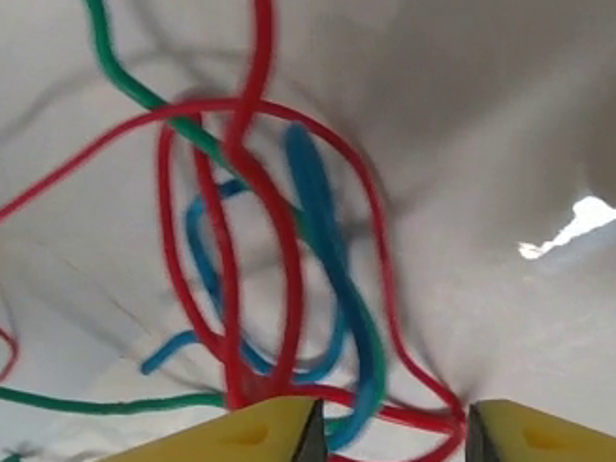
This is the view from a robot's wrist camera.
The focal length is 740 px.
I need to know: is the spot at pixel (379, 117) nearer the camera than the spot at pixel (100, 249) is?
yes
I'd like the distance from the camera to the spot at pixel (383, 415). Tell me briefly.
It's about 15.3 cm away.
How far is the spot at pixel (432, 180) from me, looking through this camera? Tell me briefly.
I'd say 11.1 cm.
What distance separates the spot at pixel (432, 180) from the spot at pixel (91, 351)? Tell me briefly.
About 13.5 cm, straight-line.
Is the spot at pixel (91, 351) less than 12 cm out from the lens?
no
